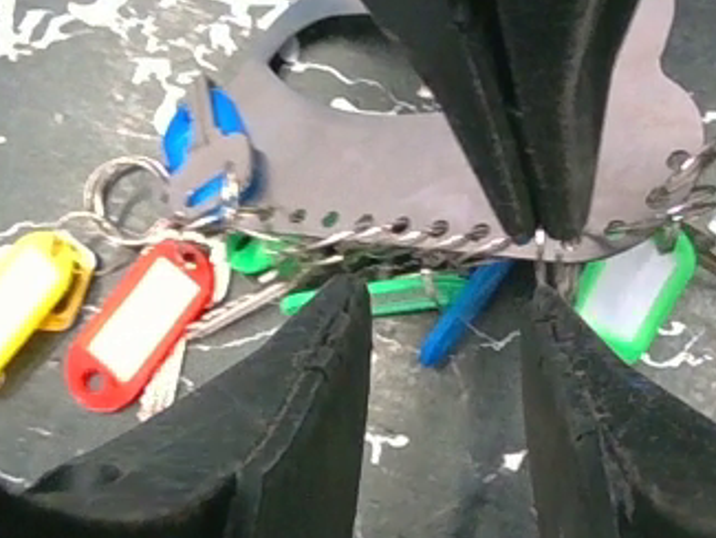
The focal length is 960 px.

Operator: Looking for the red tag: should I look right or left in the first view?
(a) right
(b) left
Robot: b
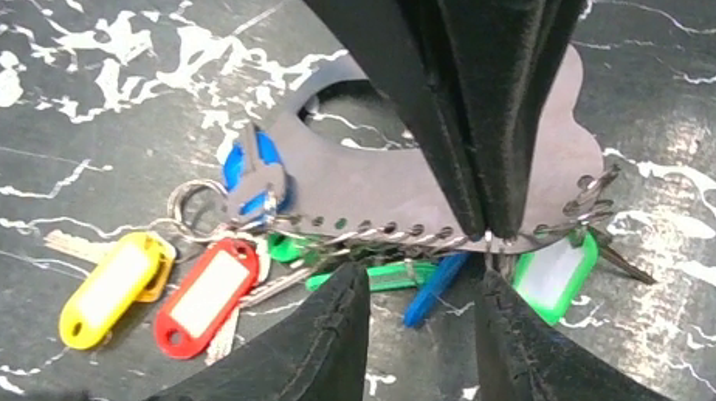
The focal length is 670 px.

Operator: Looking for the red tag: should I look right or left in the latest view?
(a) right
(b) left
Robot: b
